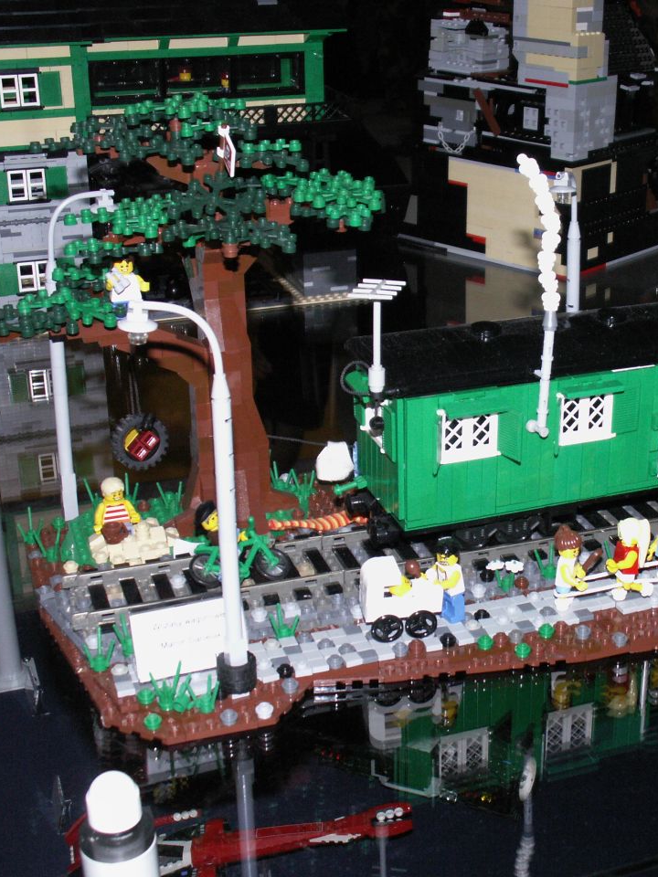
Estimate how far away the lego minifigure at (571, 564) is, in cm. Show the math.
Endpoints: (564, 524), (572, 593)
Actual size ~ 3.5 cm
Size in the image = sqrt((572 - 564)**2 + (593 - 524)**2) = 69 px
Focal length ~ 1350 px
Depth = focal length * actual size / size in the image = 1350 * 3.5 / 69 = 68.5 cm
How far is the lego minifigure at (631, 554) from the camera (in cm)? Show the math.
Endpoints: (622, 519), (624, 599)
Actual size ~ 4.0 cm
Size in the image = sqrt((624 - 622)**2 + (599 - 519)**2) = 80 px
Depth = focal length * actual size / size in the image = 1350 * 4.0 / 80 = 67.5 cm
